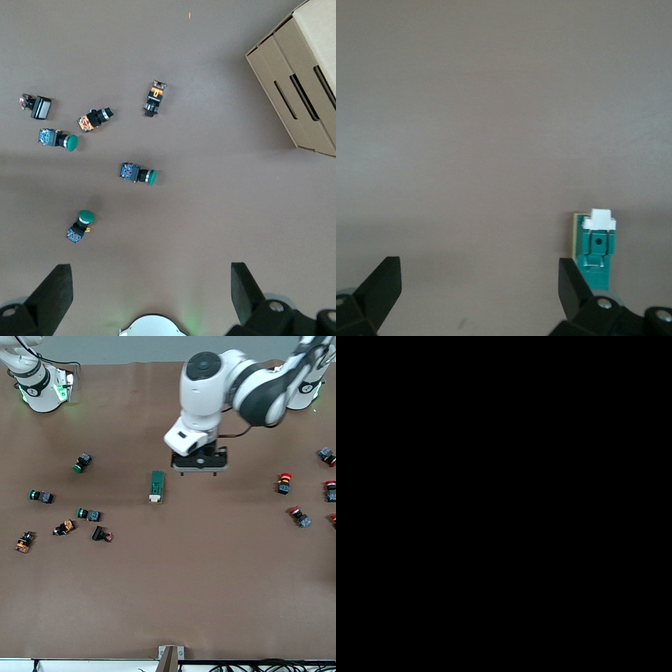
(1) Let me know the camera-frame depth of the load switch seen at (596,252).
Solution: About 35.4 cm
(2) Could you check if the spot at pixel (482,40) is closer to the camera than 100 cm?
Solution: Yes
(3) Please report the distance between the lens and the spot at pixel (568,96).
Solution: About 40.7 cm
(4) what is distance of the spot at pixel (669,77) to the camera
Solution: About 40.6 cm
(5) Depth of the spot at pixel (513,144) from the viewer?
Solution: About 40.7 cm
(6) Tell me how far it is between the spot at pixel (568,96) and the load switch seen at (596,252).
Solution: About 22.4 cm
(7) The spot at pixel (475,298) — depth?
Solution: About 40.1 cm
